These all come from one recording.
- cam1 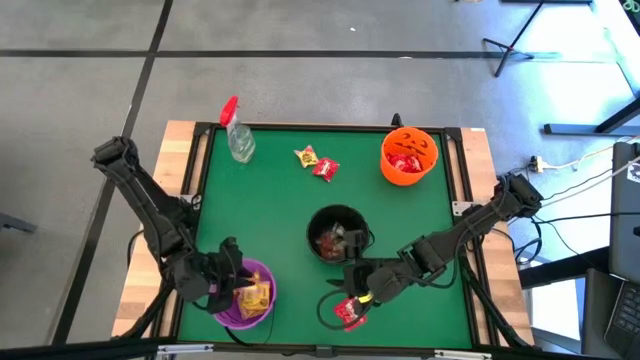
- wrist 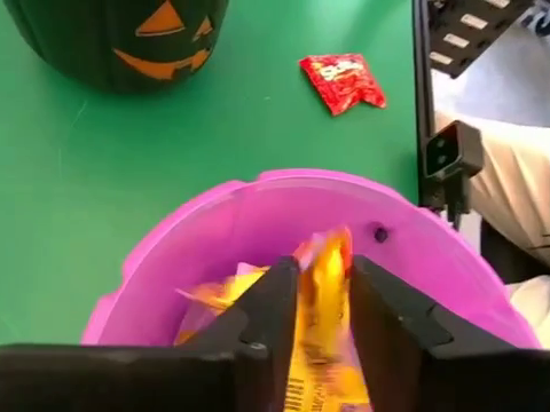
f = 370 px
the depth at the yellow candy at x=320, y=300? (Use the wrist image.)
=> Around 10.4 centimeters.
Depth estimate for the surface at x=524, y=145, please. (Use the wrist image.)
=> Roughly 64.8 centimeters from the viewpoint.
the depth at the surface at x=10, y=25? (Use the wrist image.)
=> Roughly 29.2 centimeters.
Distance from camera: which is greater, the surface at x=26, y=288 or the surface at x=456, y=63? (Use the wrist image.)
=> The surface at x=456, y=63, I'd say.
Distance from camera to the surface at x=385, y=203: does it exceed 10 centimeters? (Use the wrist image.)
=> yes
